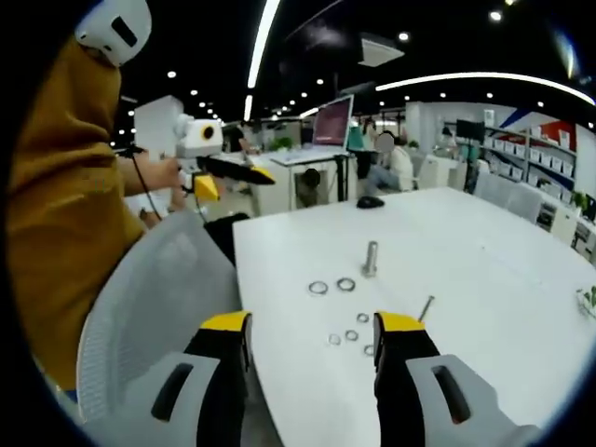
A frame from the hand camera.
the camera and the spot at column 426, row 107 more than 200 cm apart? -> Yes.
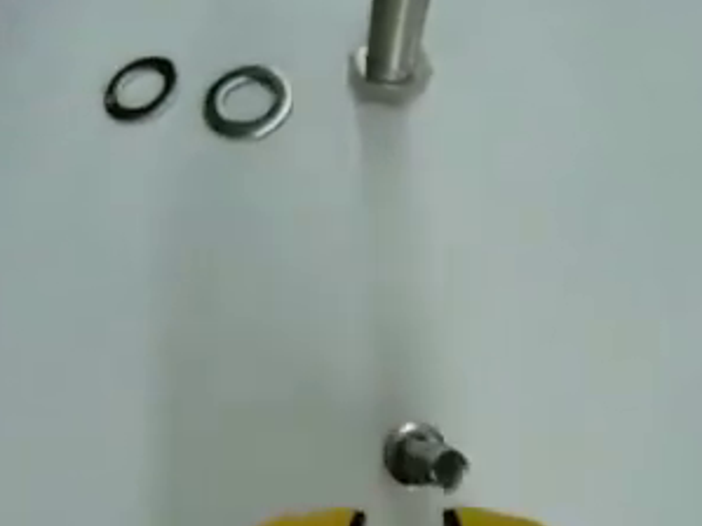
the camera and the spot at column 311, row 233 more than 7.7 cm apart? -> Yes.
